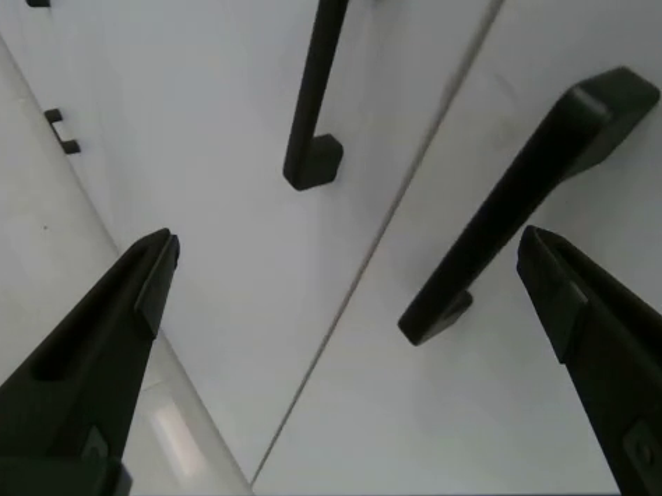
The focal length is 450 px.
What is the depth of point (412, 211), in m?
0.168
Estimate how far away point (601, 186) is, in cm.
11.1
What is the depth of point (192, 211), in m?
0.379
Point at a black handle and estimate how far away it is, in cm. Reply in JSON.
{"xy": [594, 116], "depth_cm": 8.9}
